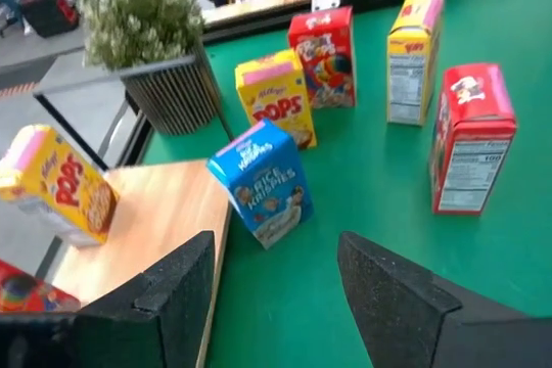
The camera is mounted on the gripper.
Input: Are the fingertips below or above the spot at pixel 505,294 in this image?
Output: above
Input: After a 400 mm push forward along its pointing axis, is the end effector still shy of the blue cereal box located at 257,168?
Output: no
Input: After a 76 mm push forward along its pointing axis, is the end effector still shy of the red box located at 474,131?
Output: yes
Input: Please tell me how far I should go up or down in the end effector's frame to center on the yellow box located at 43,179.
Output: 44 mm down
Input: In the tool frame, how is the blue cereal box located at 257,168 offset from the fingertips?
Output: 2 mm left, then 26 mm down, then 175 mm forward
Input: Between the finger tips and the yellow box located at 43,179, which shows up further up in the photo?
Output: the yellow box located at 43,179
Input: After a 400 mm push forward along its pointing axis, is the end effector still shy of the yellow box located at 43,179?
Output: no
